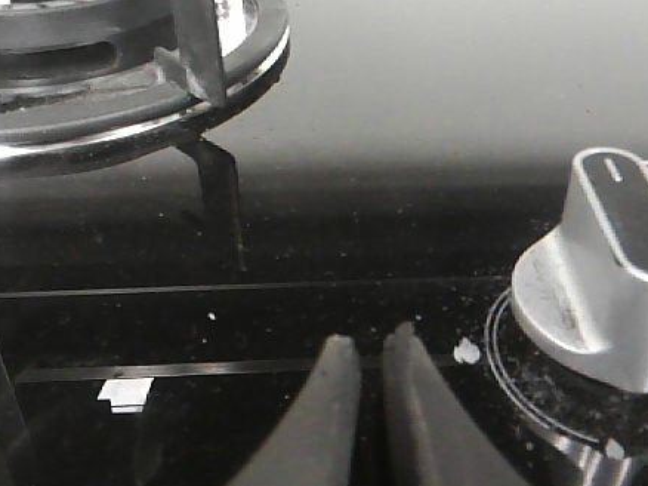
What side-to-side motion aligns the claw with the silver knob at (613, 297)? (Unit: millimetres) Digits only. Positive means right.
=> 47
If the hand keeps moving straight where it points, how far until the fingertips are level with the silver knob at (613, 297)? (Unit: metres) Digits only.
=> 0.027
